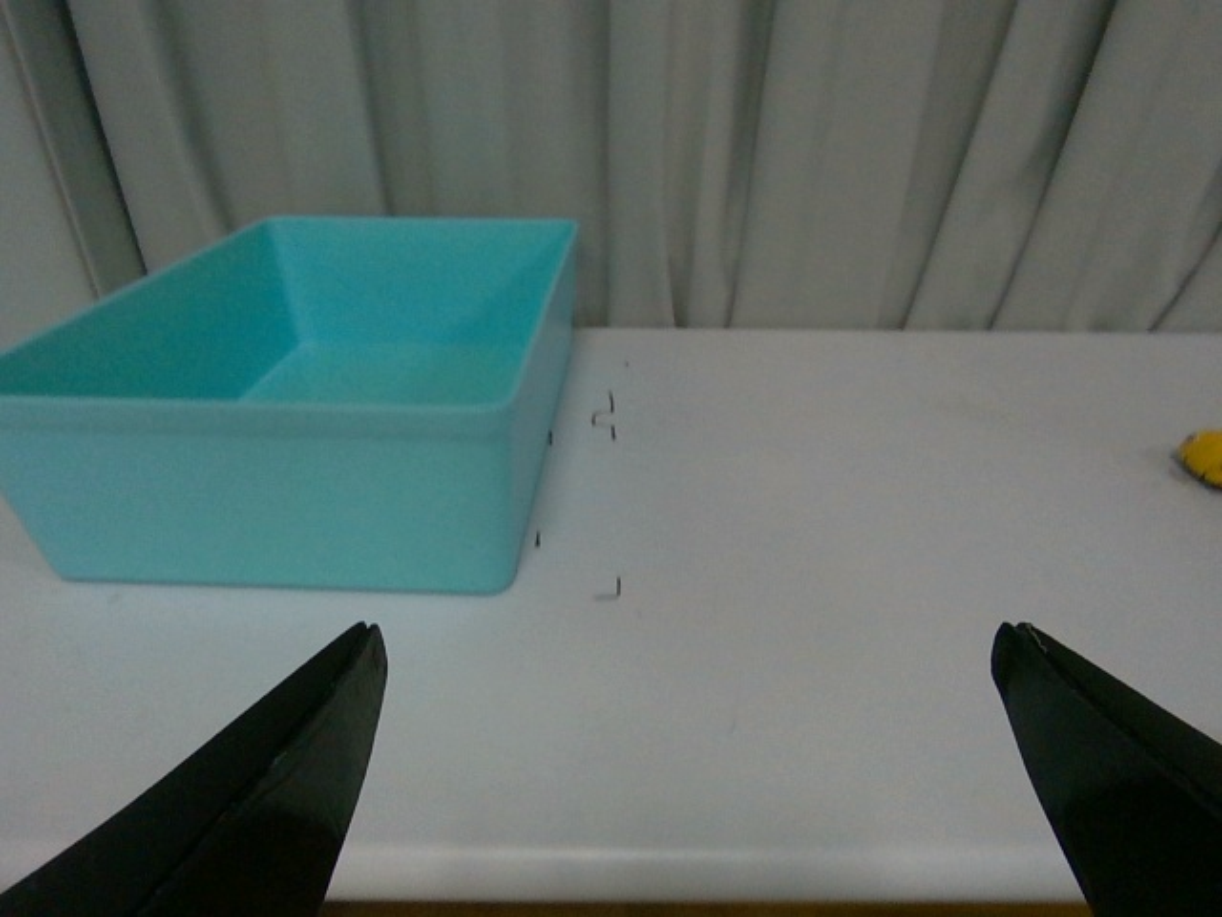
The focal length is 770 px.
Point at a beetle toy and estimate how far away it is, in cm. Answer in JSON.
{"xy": [1200, 453], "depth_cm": 47.4}
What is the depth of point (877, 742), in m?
0.30
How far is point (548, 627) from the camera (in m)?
0.35
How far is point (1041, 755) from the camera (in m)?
0.09
